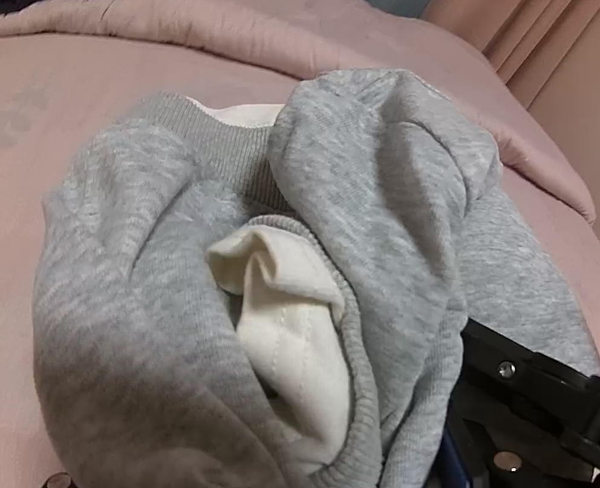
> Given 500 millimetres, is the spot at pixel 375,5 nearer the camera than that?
No
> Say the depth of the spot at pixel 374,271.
83 millimetres
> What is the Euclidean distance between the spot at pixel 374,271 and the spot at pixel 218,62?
559 millimetres
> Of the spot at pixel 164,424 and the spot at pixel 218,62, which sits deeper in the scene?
The spot at pixel 218,62
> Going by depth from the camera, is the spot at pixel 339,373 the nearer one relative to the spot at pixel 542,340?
Yes
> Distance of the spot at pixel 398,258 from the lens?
86 millimetres
